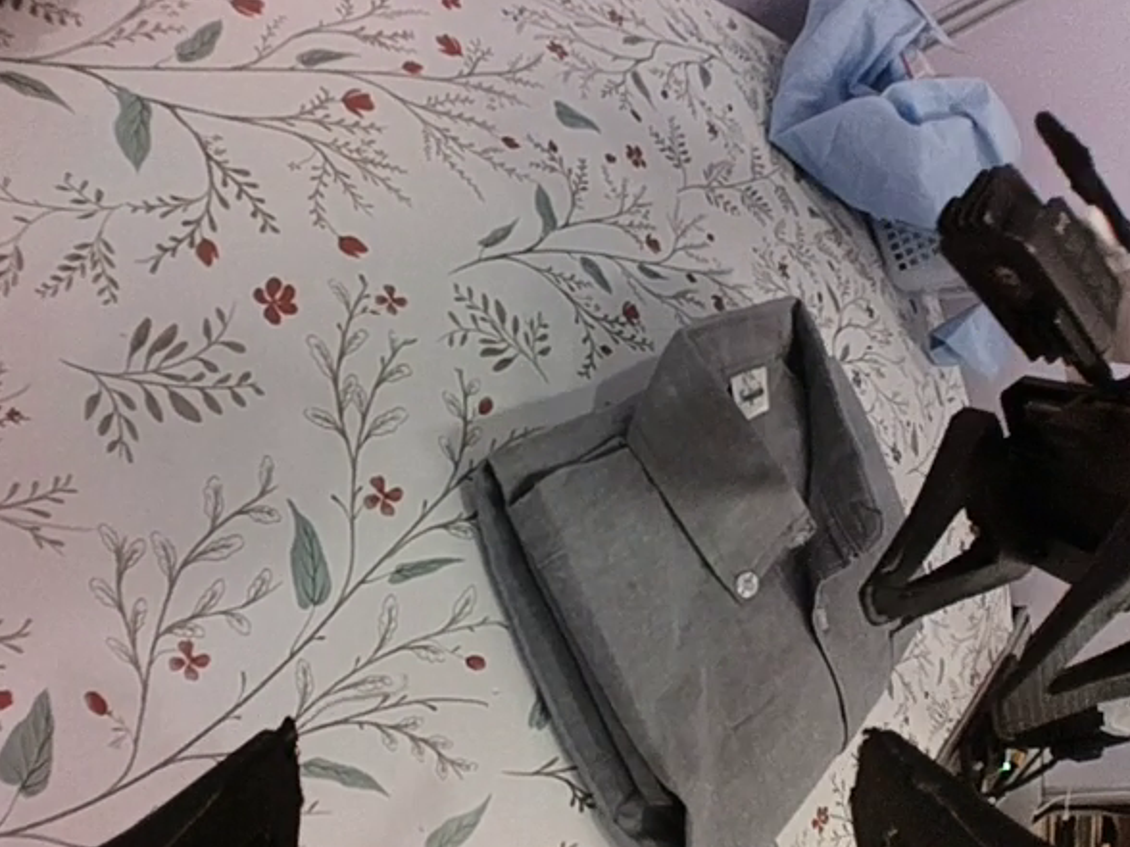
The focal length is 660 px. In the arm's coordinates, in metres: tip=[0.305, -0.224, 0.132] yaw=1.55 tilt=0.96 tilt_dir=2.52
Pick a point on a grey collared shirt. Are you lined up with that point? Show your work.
Grey collared shirt: at (685, 538)
Where the gripper would land if lowered straight down: (324, 696)
Offset right in the image ≈ 0.136 m
Offset up in the image ≈ 0.063 m
Image right, in the arm's axes = (cos(yaw), sin(yaw)) = (cos(1.55), sin(1.55)) = (0.021, 1.000)
Image up, in the arm's axes = (-sin(yaw), cos(yaw)) = (-1.000, 0.021)
Move = offset right × image right + offset up × image up = 0.136 × (0.021, 1.000) + 0.063 × (-1.000, 0.021) = (-0.060, 0.137) m
Target = tip + move = (0.305, -0.224) + (-0.060, 0.137) = (0.245, -0.087) m
Length of the move = √((-0.060)² + 0.137²) = 0.150 m
Lined up (within 0.02 m)? 0.150 ≥ 0.02, so no
